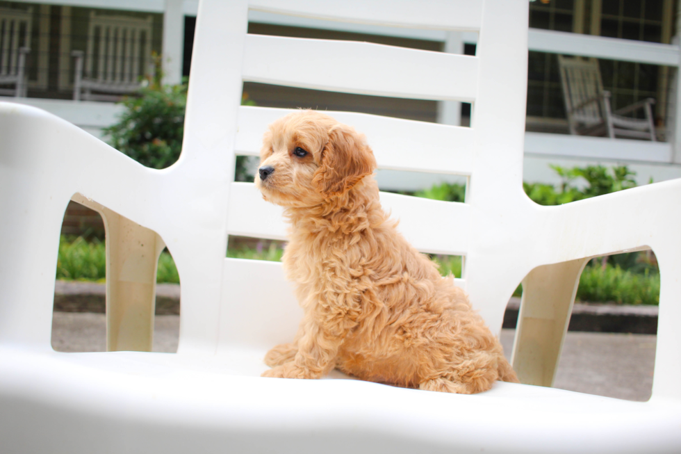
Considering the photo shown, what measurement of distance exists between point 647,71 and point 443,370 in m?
11.8

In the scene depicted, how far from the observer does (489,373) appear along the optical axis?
1.16m

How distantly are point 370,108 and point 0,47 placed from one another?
6.28 metres

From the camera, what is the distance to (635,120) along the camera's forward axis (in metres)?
8.09

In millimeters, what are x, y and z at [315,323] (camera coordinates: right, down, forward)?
(-68, 259, 1191)

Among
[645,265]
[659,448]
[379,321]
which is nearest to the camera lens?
[659,448]

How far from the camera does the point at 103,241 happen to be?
505 cm

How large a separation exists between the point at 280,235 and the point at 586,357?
2.81 metres

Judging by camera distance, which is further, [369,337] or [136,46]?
[136,46]

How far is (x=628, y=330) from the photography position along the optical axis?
13.0 ft

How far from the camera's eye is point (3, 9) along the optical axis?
7.50 metres

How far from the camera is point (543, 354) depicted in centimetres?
155

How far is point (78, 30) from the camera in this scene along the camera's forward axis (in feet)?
26.0

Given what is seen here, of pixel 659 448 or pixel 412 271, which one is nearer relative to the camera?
pixel 659 448

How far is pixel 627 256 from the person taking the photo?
193 inches

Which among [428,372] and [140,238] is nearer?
[428,372]

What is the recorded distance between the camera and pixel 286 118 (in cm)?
128

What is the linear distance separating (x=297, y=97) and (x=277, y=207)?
5.98 metres

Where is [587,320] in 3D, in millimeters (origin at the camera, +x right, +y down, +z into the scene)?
(2196, 828, 3949)

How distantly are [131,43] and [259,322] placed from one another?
7704 millimetres

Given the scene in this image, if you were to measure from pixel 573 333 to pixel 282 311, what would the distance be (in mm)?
3295

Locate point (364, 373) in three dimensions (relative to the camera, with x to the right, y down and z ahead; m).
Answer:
(0.07, 0.42, 1.28)

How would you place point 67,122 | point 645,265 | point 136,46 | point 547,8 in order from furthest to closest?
point 547,8, point 136,46, point 645,265, point 67,122
